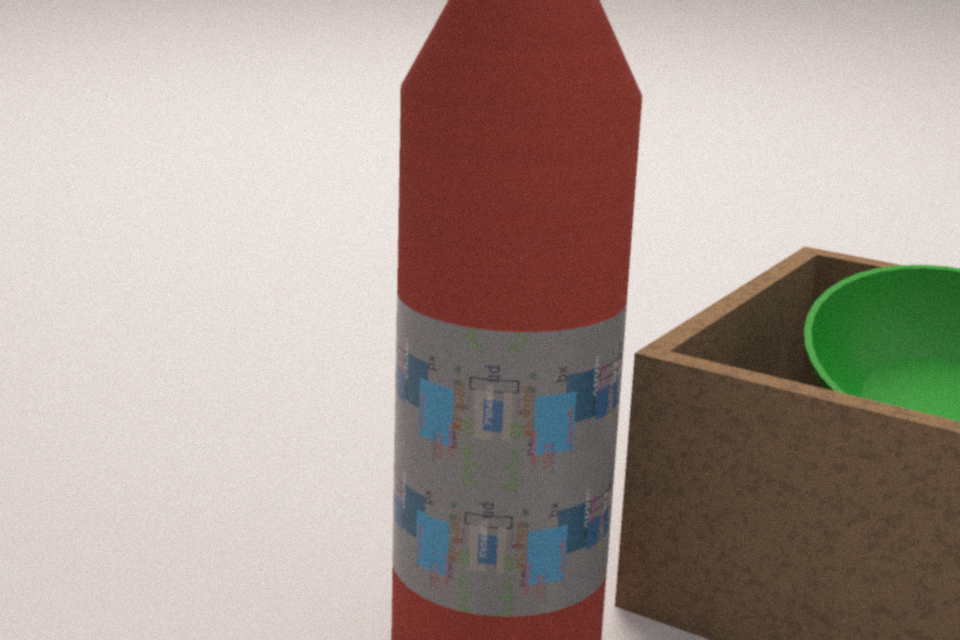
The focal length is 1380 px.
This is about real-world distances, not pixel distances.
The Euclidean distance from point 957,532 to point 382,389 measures 401 millimetres.
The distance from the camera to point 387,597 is 611 millimetres.
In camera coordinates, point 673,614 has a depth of 595 millimetres.
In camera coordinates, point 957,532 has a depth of 515 millimetres.
